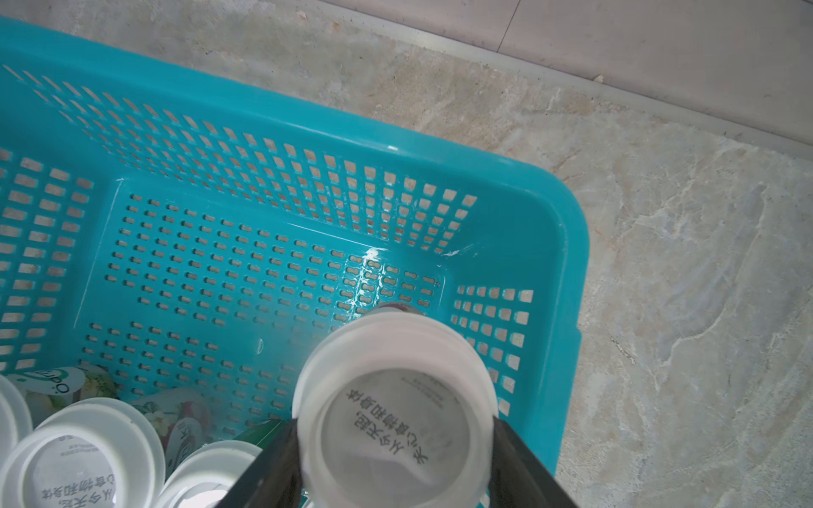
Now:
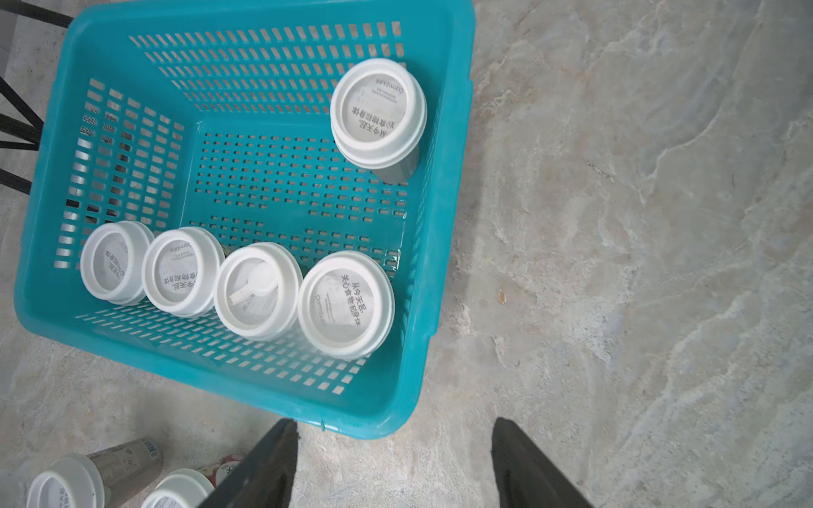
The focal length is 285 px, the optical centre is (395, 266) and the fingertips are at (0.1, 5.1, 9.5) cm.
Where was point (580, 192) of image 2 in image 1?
[603, 369]
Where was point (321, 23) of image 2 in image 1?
[363, 163]
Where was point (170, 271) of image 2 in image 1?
[56, 477]
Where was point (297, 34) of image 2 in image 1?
[323, 161]
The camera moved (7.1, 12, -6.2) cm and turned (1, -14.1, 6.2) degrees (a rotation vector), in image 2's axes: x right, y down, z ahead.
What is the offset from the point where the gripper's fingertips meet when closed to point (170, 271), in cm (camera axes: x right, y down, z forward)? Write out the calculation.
Match in image 1: (56, 477)
Lens distortion: small
With the camera's turn undone = (56, 477) rotated by (-1, 14.1, -6.2) degrees = (205, 467)
Disparity in y = 467 - 271 = 196 px
Pixels from centre = 467 - 266 = 201 px
Depth = (focal length * move down - pixels from centre * move ahead) / disparity = (285 * 12 - 201 * (-6.2)) / 196 = (3420 - (-1246.2)) / 196 = 4666.2 / 196 = 23.8 cm
Right of the camera = (x - centre x) * depth / focal length = (170 - 395) * 23.8 / 285 = -18.8 cm
Down from the camera = (y - centre y) * depth / focal length = (271 - 266) * 23.8 / 285 = 0.4 cm
From the fingertips = (right, down, depth) - fingertips = (-18.8, 0.4, 23.8) - (0.1, 5.1, 9.5) = (-18.9, -4.7, 14.3) cm
Between the fingers? no
